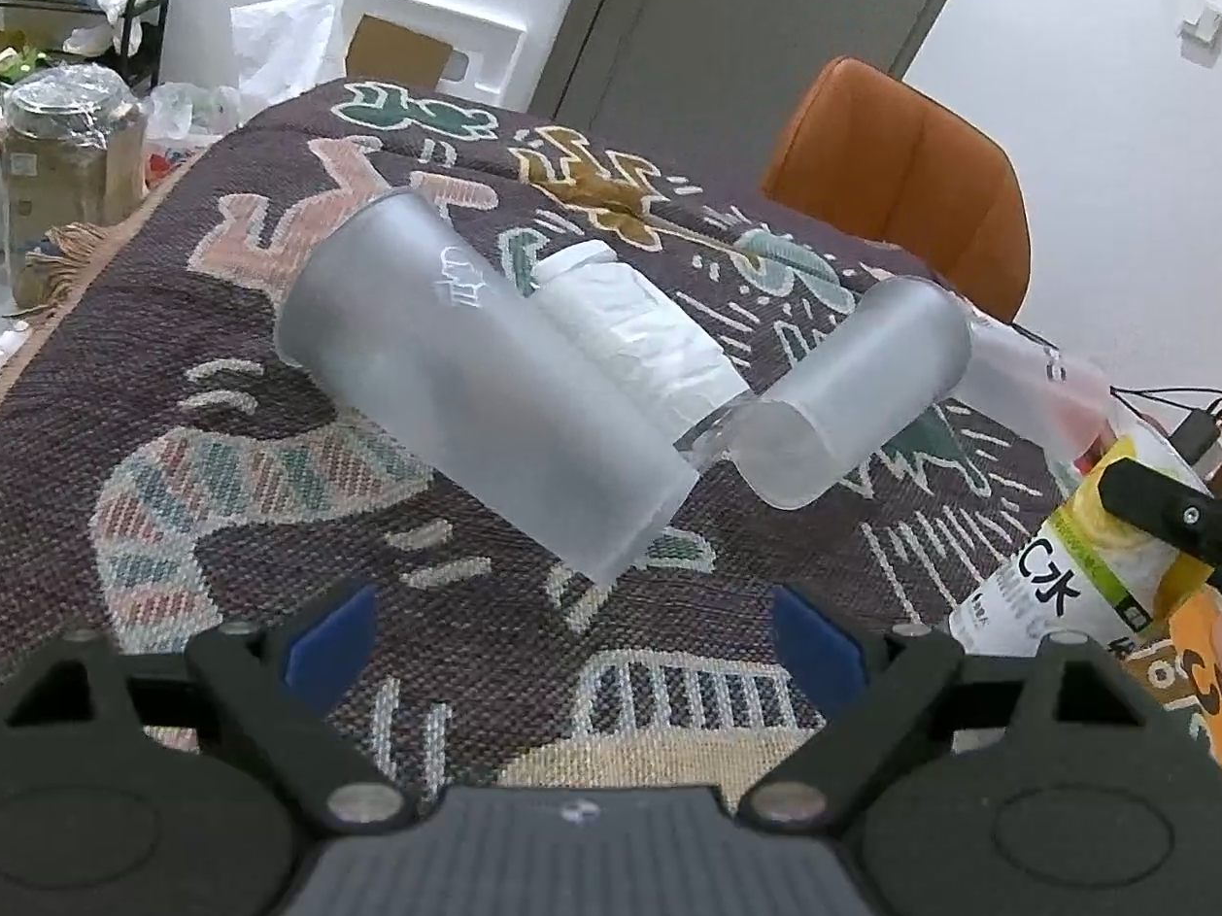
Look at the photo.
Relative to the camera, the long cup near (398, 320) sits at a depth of 23.5 cm.
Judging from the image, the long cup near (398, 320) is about 15.0 cm long.
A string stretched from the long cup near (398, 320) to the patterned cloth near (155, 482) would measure 10.1 cm.
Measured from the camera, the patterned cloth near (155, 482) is 21.4 cm away.
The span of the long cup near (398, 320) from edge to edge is 6.6 cm.
